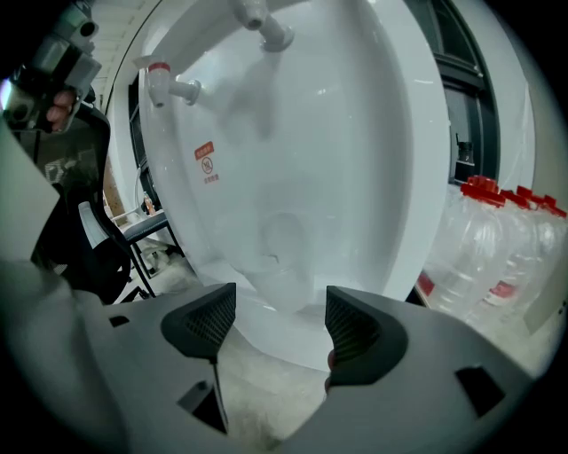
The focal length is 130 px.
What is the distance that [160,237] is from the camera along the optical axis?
4.306 ft

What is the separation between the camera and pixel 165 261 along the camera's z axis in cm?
106.1

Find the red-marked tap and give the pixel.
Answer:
(172, 83)

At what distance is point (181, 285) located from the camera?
70.8 cm

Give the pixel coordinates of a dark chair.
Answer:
(98, 238)
